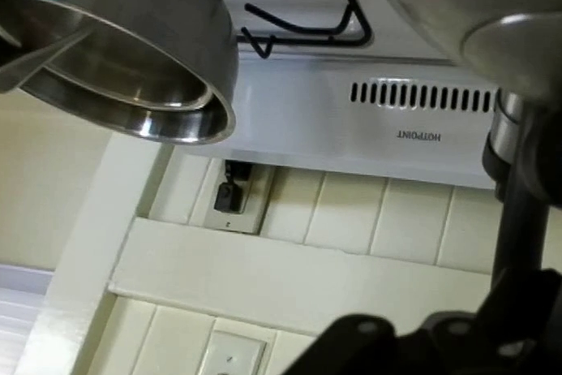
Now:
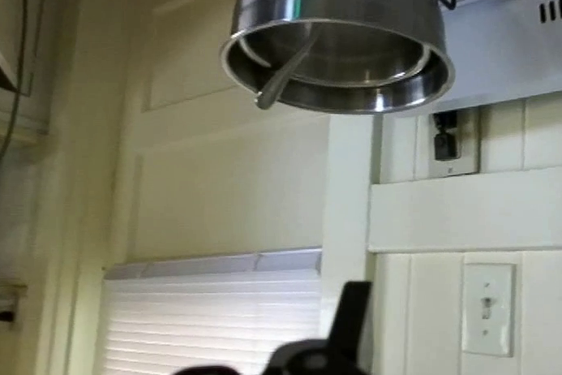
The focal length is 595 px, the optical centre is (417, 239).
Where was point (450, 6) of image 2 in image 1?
[263, 54]
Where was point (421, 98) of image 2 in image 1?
[194, 137]
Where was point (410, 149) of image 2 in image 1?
[193, 191]
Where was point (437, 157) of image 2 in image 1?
[217, 206]
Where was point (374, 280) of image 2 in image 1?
[105, 326]
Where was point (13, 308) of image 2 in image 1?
out of view
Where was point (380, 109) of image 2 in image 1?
[146, 135]
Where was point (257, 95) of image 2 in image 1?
out of view
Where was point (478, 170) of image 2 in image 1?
[257, 231]
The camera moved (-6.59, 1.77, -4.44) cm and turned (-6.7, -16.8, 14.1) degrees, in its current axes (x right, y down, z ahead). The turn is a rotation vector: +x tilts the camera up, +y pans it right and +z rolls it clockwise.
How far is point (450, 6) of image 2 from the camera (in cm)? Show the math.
Match in image 1: (263, 54)
Lens distortion: small
With the camera's turn undone = (263, 54) rotated by (6.7, 16.8, -14.1) degrees = (388, 7)
Shift in x = 388 - 450 = -62 px
Pixels from centre = 388 - 417 = -29 px
Depth = (focal length × move right - pixels from centre × move ahead) / shift = (595 × (-6.59) - (-29) × (-4.44)) / (-62) = (-3921.05 - 128.76) / (-62) = -4049.81 / (-62) = 65.3 cm
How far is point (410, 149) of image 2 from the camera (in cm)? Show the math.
Match in image 1: (193, 191)
Lens distortion: small
With the camera's turn undone = (193, 191) rotated by (6.7, 16.8, -14.1) degrees = (361, 158)
Shift in x = 361 - 410 = -49 px
Pixels from centre = 361 - 417 = -56 px
Depth = (focal length × move right - pixels from centre × move ahead) / shift = (595 × (-6.59) - (-56) × (-4.44)) / (-49) = (-3921.05 - 248.64) / (-49) = -4169.69 / (-49) = 85.1 cm
